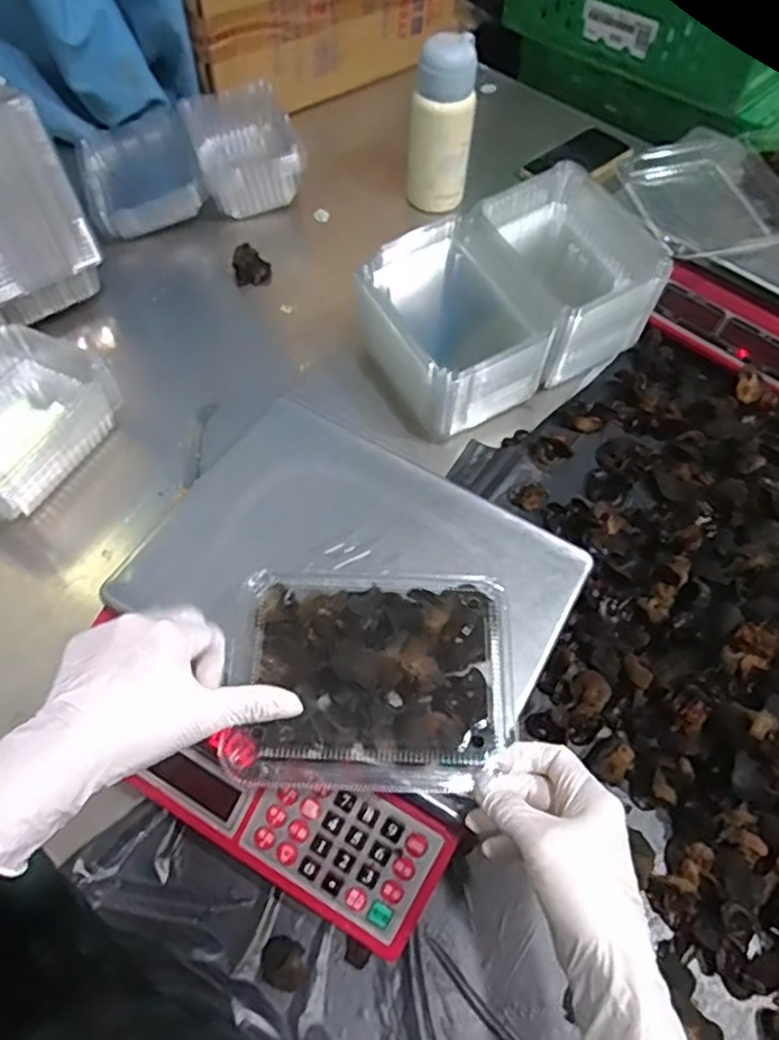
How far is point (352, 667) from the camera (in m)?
0.40
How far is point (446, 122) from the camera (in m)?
0.79
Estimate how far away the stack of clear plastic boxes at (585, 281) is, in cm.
72.0
